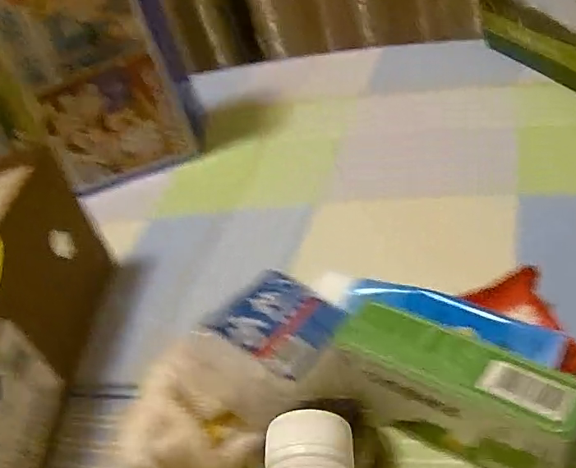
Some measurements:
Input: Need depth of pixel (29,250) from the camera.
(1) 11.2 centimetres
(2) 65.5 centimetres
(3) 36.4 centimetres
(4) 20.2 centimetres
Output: 3
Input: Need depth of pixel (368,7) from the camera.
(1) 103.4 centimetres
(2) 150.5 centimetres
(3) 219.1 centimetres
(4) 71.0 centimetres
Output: 2
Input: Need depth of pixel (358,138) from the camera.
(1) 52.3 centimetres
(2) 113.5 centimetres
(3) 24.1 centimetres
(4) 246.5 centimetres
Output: 1
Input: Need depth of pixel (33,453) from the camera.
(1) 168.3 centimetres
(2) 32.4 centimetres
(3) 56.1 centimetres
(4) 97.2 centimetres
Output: 2
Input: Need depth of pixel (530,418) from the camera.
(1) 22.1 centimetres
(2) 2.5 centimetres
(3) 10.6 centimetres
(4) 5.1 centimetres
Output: 1
